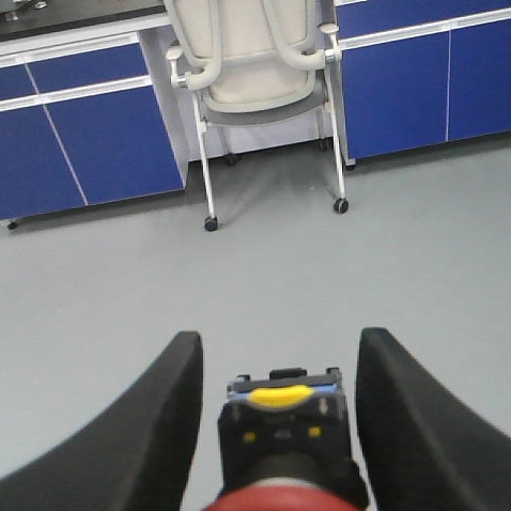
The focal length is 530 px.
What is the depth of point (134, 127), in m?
1.941
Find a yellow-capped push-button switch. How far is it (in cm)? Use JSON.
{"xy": [288, 396], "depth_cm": 10.6}
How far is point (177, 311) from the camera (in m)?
1.620
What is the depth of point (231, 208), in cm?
207.9
